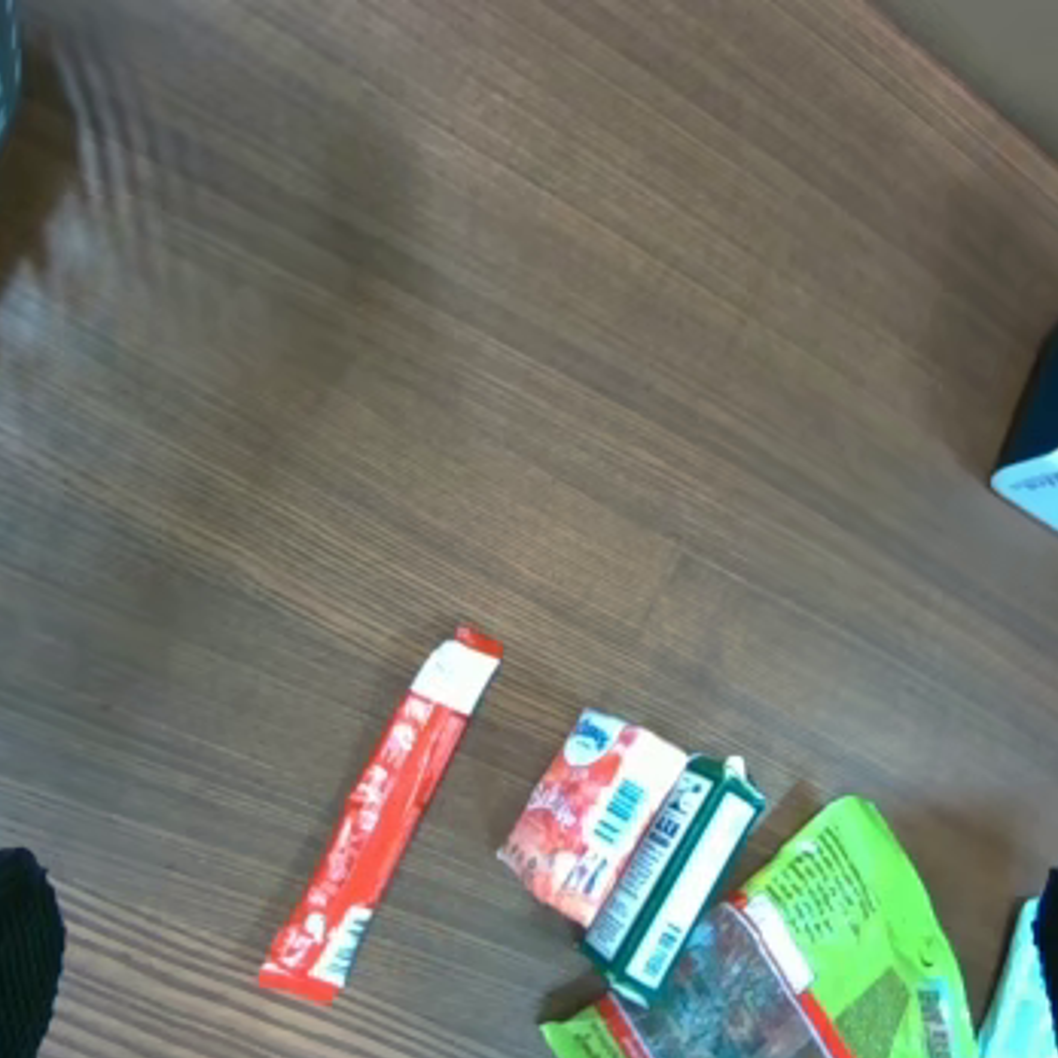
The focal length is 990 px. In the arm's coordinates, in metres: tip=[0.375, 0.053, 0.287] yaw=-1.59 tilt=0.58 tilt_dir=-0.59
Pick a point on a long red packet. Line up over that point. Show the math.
Long red packet: pixel (312, 955)
Going straight down, the gripper lands at: (287, 655)
Offset right in the picture ≈ 0.010 m
Offset up in the picture ≈ -0.114 m
Picture right, in the arm's axes = (cos(yaw), sin(yaw)) = (cos(-1.59), sin(-1.59)) = (-0.019, -1.000)
Picture up, in the arm's axes = (-sin(yaw), cos(yaw)) = (1.000, -0.019)
Move = offset right × picture right + offset up × picture up = 0.010 × (-0.019, -1.000) + (-0.114) × (1.000, -0.019) = (-0.114, -0.008) m
Target = tip + move = (0.375, 0.053) + (-0.114, -0.008) = (0.261, 0.045) m
Distance to move = √((-0.114)² + (-0.008)²) = 0.114 m
Lined up before the move (within 0.02 m)? 0.114 ≥ 0.02, so no
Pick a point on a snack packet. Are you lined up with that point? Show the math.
Snack packet: pixel (617, 766)
Going straight down, the gripper lands at: (287, 655)
Offset right in the picture ≈ 0.117 m
Offset up in the picture ≈ -0.040 m
Picture right, in the arm's axes = (cos(yaw), sin(yaw)) = (cos(-1.59), sin(-1.59)) = (-0.019, -1.000)
Picture up, in the arm's axes = (-sin(yaw), cos(yaw)) = (1.000, -0.019)
Move = offset right × picture right + offset up × picture up = 0.117 × (-0.019, -1.000) + (-0.040) × (1.000, -0.019) = (-0.042, -0.116) m
Target = tip + move = (0.375, 0.053) + (-0.042, -0.116) = (0.333, -0.063) m
Distance to move = √((-0.042)² + (-0.116)²) = 0.123 m
Lined up (within 0.02 m)? 0.123 ≥ 0.02, so no
